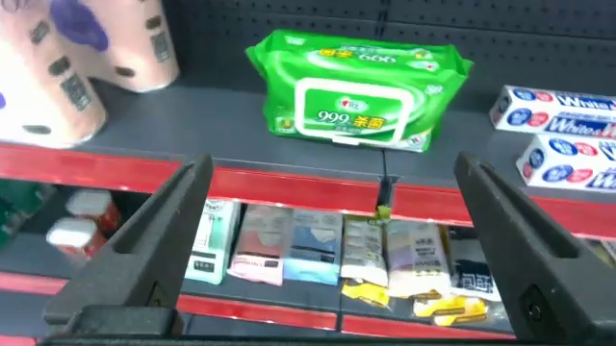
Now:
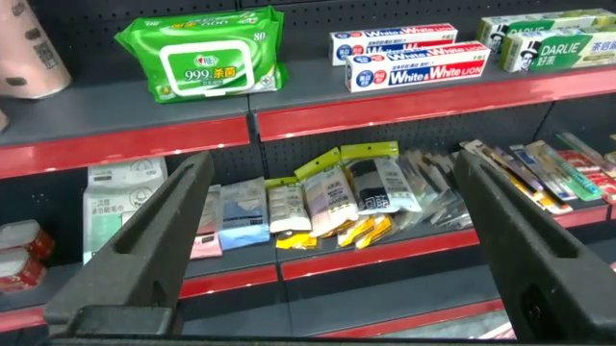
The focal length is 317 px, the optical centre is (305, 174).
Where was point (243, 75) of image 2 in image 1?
[391, 130]
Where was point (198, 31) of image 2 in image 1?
[355, 67]
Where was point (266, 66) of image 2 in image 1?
[423, 125]
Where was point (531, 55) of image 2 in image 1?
out of view
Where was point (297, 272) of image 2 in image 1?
[360, 329]
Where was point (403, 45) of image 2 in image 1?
[608, 125]
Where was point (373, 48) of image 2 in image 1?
[562, 120]
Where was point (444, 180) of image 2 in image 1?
hidden
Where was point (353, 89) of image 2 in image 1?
[532, 182]
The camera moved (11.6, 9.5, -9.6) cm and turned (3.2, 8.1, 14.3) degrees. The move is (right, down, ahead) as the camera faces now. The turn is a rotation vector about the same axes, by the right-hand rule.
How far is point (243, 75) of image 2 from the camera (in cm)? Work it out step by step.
Same point in image 1: (391, 130)
Lens distortion: small
Corrected for the turn = (391, 130) rotated by (-3.2, -8.1, -14.3) degrees = (334, 135)
Shift in x = 334 - 243 = 91 px
Pixels from centre = 334 - 305 = 29 px
Depth = (focal length * move right - pixels from centre * move ahead) / shift = (317 * 11.6 - 29 * (-9.6)) / 91 = (3677.2 - (-278.4)) / 91 = 3955.6 / 91 = 43.5 cm
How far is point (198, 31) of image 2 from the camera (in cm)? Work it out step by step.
Same point in image 1: (355, 67)
Lens distortion: small
Corrected for the turn = (355, 67) rotated by (-3.2, -8.1, -14.3) degrees = (285, 84)
Shift in x = 285 - 198 = 87 px
Pixels from centre = 285 - 305 = -20 px
Depth = (focal length * move right - pixels from centre * move ahead) / shift = (317 * 11.6 - (-20) * (-9.6)) / 87 = (3677.2 - 192) / 87 = 3485.2 / 87 = 40.1 cm
